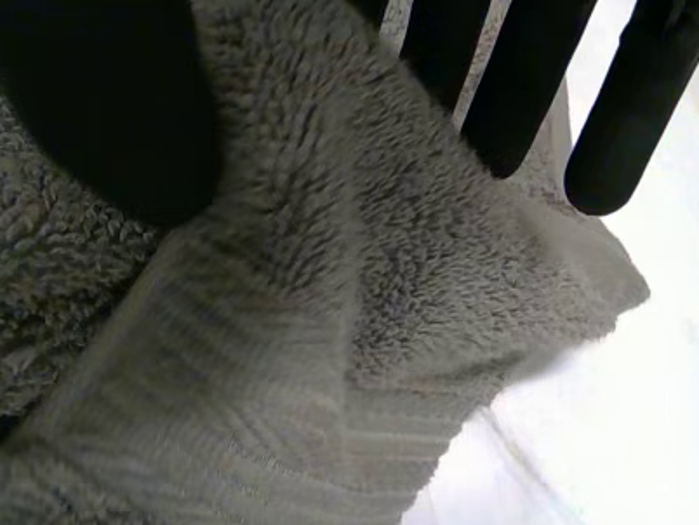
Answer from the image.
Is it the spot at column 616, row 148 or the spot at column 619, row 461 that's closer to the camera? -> the spot at column 616, row 148
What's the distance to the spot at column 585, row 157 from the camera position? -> about 129 millimeters
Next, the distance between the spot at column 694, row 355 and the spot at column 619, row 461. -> about 101 millimeters
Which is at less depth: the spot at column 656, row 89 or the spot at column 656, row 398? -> the spot at column 656, row 89
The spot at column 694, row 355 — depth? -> about 311 millimeters
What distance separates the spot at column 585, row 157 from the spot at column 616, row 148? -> about 6 millimeters
